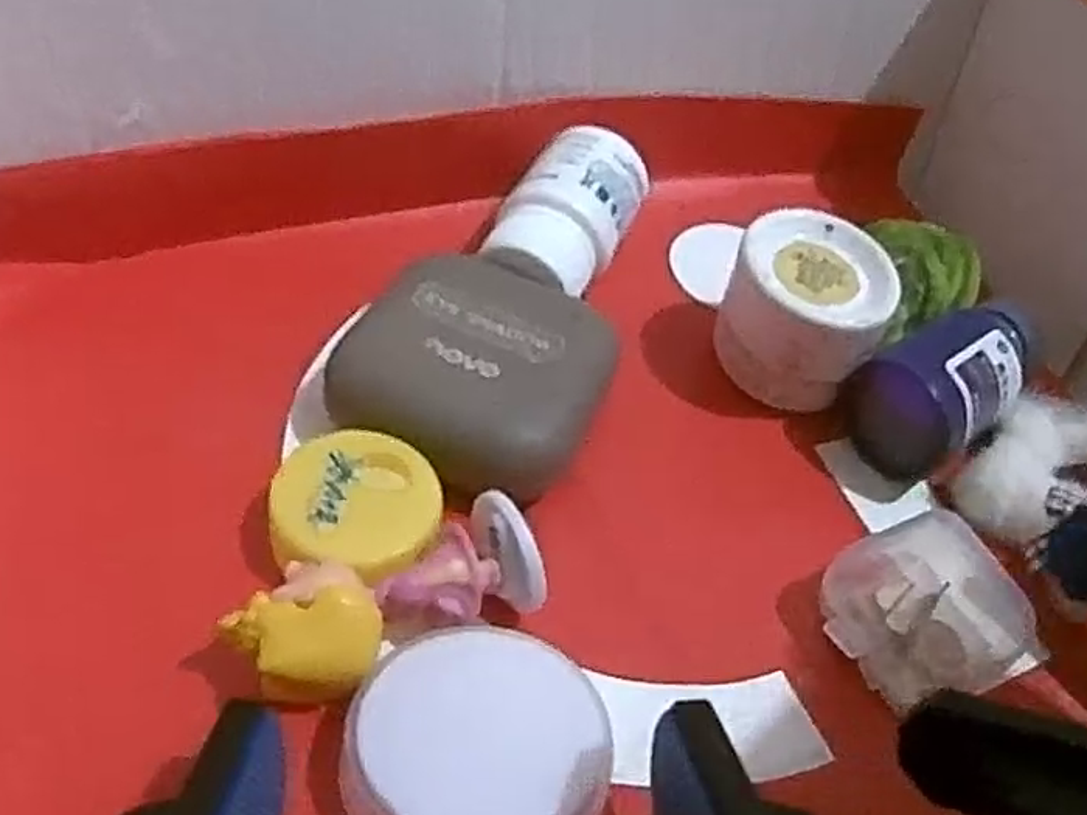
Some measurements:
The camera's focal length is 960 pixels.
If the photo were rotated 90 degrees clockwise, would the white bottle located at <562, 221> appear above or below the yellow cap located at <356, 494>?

below

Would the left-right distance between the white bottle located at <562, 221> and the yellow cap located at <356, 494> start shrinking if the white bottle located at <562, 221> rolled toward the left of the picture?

yes

